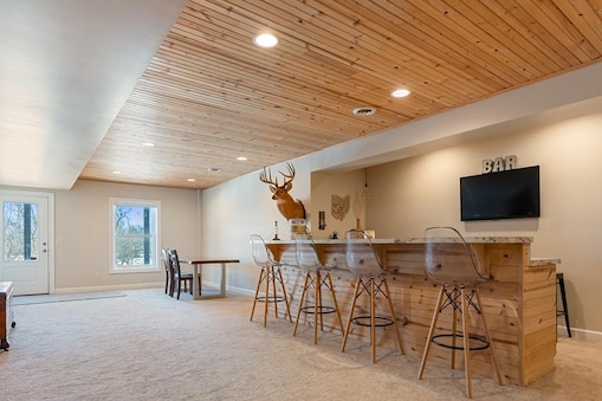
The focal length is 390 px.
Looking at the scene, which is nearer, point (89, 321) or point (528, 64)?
point (528, 64)

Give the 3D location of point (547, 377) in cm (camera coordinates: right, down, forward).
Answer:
(172, 125, 272)

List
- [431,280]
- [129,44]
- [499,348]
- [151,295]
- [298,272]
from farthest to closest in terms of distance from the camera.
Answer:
1. [151,295]
2. [298,272]
3. [431,280]
4. [499,348]
5. [129,44]

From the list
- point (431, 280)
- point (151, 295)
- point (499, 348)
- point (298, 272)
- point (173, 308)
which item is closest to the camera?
point (499, 348)

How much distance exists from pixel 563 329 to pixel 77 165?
6434 millimetres

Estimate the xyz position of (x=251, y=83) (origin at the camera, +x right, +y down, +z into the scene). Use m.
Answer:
(-0.43, -1.01, 3.45)

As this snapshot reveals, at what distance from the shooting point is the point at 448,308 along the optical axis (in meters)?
3.07

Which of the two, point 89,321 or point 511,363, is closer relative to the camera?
point 511,363

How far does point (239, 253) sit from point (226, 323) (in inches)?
128

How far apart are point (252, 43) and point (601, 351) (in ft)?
12.6

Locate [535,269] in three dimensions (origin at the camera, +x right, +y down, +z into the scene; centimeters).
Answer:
(165, 49, 276)

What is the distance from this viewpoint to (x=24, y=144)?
4.49 m

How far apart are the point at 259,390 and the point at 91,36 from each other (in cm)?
233

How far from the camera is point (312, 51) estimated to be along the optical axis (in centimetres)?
292

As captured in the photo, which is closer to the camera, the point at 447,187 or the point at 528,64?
the point at 528,64

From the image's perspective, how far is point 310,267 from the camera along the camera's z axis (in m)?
4.09

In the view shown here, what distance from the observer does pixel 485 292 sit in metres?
2.86

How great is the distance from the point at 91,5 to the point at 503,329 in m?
3.12

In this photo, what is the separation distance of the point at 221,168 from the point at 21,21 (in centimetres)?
512

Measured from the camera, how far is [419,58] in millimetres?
3093

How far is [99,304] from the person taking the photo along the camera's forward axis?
6229mm

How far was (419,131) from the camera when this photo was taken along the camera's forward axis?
4.54 meters

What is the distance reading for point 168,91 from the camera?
11.7 feet
